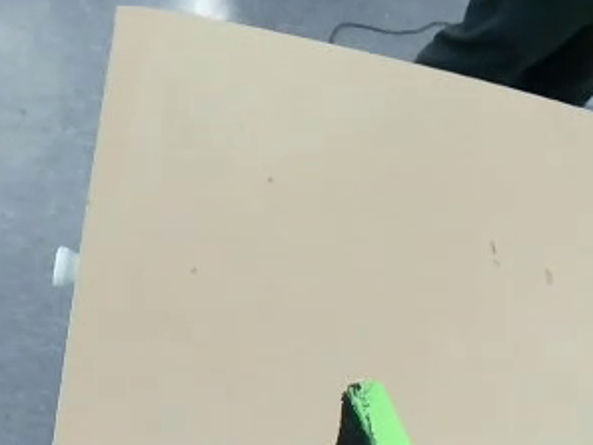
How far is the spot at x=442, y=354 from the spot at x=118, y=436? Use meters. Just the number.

0.236

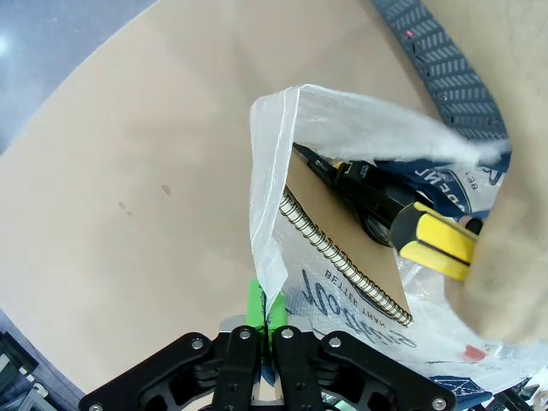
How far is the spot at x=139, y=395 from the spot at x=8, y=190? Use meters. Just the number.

0.407

